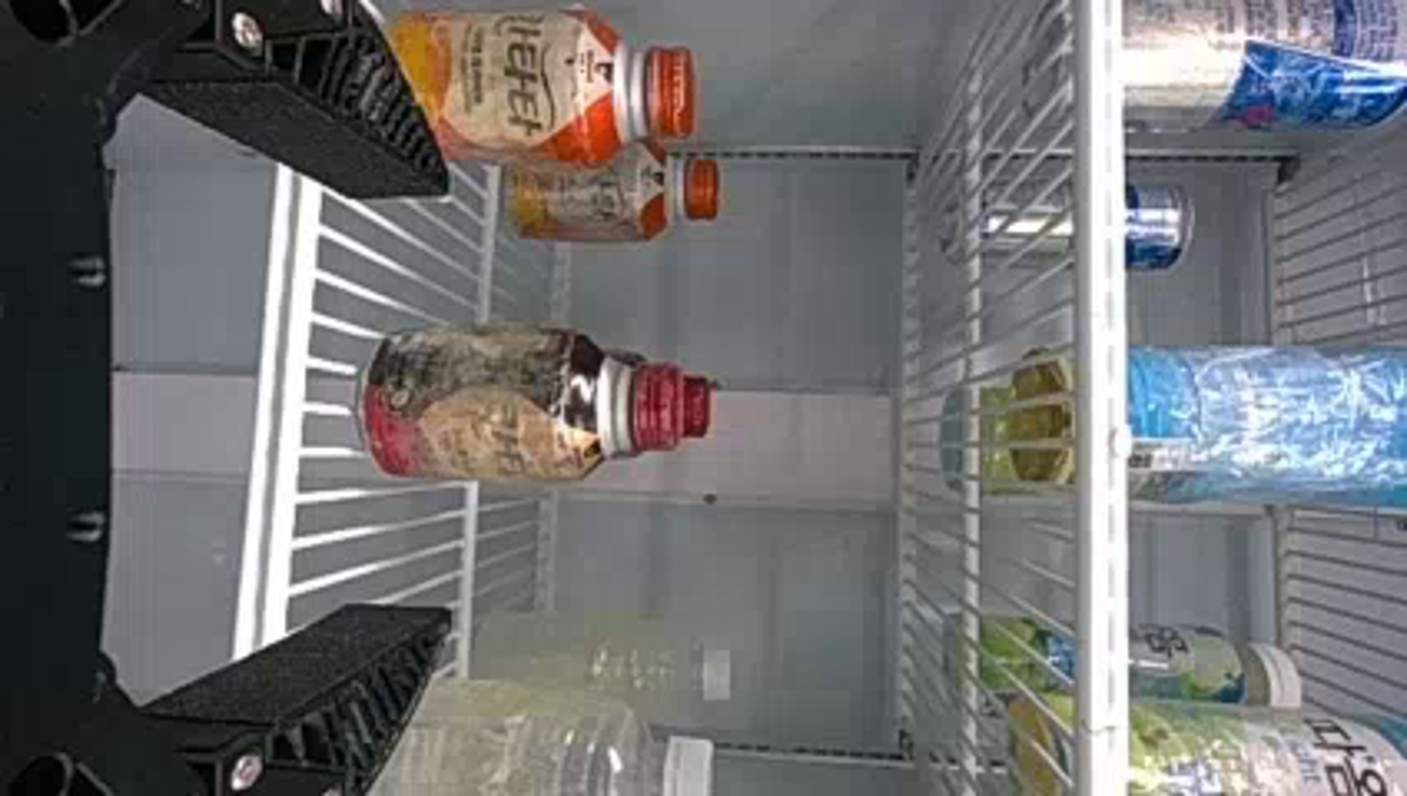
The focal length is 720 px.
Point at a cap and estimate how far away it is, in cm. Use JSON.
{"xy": [671, 87], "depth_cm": 30.6}
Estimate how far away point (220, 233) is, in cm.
64.4
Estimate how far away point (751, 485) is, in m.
0.58
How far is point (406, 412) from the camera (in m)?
0.29
